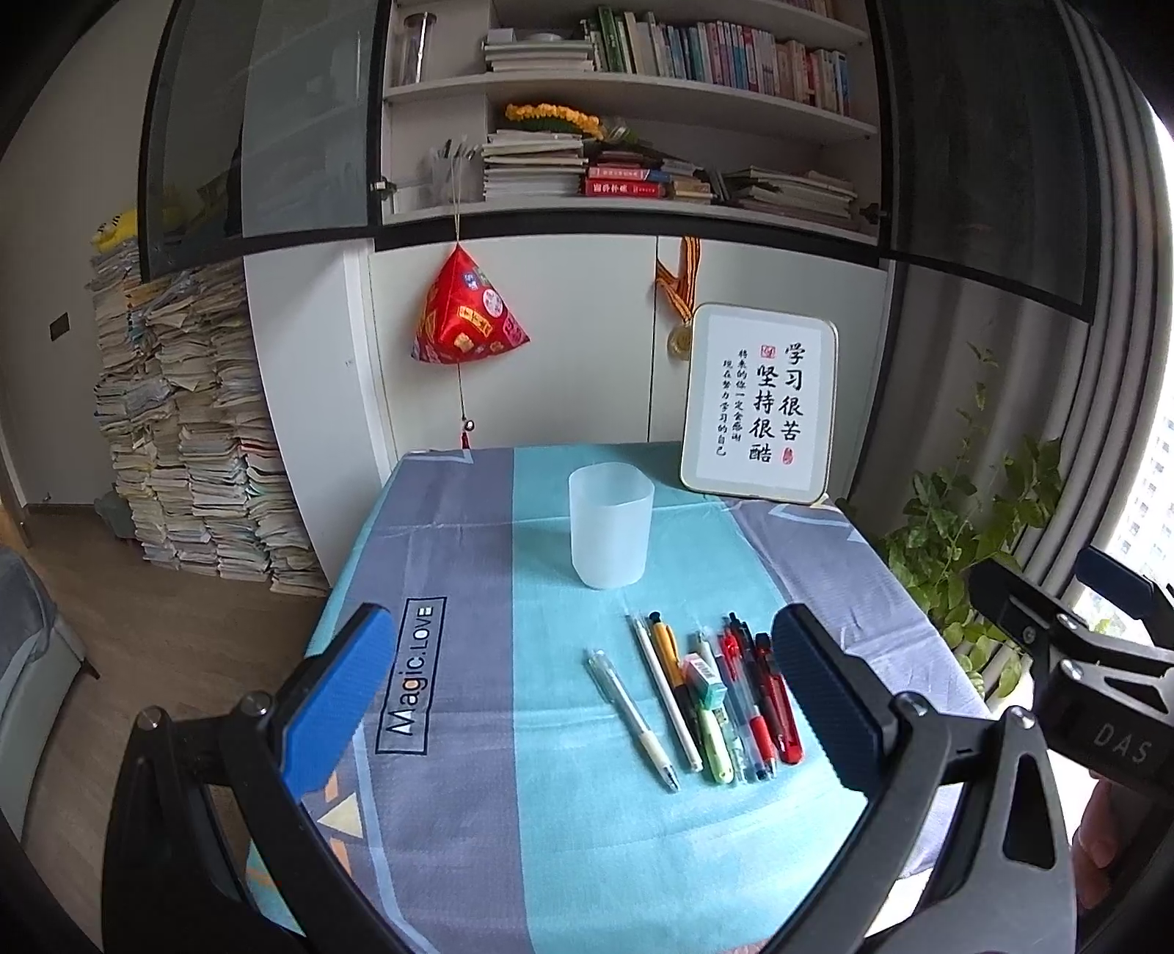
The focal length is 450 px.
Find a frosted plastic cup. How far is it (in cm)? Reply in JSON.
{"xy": [611, 525], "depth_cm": 37.5}
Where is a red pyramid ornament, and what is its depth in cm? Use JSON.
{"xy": [467, 312], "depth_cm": 63.0}
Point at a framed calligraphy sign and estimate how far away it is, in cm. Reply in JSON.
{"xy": [760, 404], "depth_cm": 52.9}
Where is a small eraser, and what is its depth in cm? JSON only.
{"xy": [703, 679], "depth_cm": 29.4}
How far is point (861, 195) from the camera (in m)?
0.729
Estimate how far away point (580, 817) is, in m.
0.223
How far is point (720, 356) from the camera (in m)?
0.535
